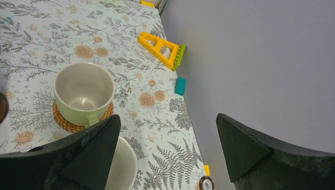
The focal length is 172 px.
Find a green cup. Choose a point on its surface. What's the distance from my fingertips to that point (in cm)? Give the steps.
Where the fingertips would meet: at (168, 117), depth: about 14.9 cm
Green cup: at (83, 91), depth: about 30.6 cm
Ahead = object depth - fingertip depth = 30.6 - 14.9 = 15.7 cm
Right of the fingertips: about -15.4 cm
Down from the fingertips: about -2.8 cm
Distance = sqrt(ahead^2 + right^2 + down^2) = sqrt(15.7^2 + (-15.4)^2 + (-2.8)^2) = 22.2 cm
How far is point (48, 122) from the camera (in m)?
0.296
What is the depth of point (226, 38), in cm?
39.9
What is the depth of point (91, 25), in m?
0.435
